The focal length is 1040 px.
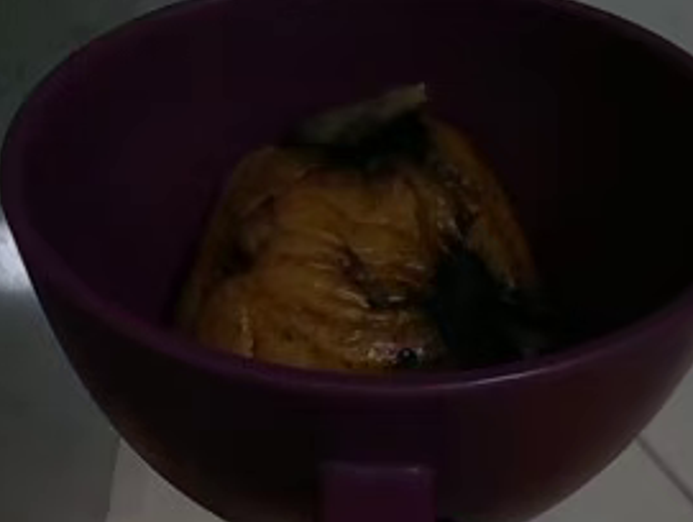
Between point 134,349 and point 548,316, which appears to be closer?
point 134,349

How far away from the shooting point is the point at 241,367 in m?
0.093

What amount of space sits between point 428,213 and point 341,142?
1.9cm

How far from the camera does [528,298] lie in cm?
15.4

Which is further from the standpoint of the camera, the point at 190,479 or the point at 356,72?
the point at 356,72

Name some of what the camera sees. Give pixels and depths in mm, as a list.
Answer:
- purple cup [326,433]: 96 mm

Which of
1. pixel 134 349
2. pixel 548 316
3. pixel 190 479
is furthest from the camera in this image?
pixel 548 316

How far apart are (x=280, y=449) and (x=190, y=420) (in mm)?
10

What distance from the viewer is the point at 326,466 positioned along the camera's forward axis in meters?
0.100

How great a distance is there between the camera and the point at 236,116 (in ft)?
0.558

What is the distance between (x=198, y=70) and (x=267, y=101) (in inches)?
0.59

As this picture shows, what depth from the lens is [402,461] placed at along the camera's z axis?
99 mm

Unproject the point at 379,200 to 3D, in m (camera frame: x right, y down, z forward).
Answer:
(0.004, -0.009, 0.156)

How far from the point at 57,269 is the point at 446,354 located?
58 millimetres

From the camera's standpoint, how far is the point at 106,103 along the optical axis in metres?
0.147

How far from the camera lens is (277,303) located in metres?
0.145

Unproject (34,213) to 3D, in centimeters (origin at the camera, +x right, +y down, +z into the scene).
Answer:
(-3.8, -0.6, 12.4)

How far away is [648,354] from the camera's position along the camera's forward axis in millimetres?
100
